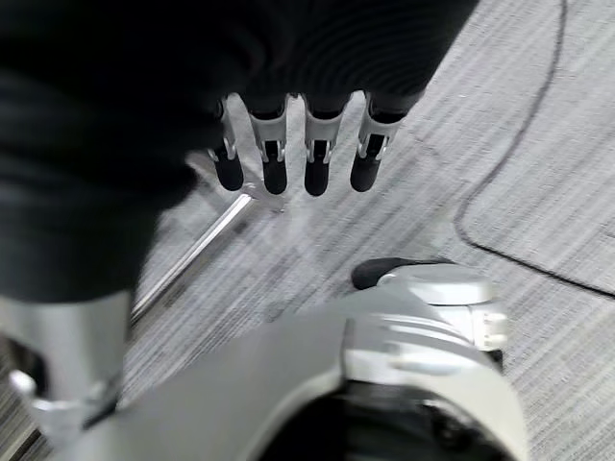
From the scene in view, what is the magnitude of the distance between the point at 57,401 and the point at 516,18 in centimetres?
78.7

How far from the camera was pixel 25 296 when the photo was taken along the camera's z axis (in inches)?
2.47

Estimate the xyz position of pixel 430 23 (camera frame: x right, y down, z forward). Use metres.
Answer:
(0.039, -0.063, 0.087)

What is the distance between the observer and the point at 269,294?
0.591m

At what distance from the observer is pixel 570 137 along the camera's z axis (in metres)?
0.532

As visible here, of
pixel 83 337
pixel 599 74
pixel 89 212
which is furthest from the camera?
pixel 599 74

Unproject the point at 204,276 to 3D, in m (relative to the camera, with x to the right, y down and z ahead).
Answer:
(-0.176, 0.061, 0.601)

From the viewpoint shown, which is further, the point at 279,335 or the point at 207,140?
the point at 279,335

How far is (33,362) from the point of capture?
0.082m

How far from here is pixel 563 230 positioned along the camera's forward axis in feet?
1.766

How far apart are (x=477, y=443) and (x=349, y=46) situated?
0.184 meters

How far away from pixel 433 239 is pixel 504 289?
0.493ft

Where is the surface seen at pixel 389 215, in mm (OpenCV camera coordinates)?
(182, -56, 570)

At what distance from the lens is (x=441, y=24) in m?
0.087

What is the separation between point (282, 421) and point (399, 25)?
0.506 ft

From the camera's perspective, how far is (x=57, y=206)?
56 mm

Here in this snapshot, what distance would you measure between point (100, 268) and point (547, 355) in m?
0.718

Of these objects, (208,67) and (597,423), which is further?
(597,423)

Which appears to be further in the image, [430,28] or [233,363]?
[233,363]

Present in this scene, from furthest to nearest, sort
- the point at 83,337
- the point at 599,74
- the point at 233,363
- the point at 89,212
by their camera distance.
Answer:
1. the point at 599,74
2. the point at 233,363
3. the point at 83,337
4. the point at 89,212

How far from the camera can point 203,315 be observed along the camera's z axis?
1.988 feet

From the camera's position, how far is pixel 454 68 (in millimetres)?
552

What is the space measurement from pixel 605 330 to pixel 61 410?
2.510ft
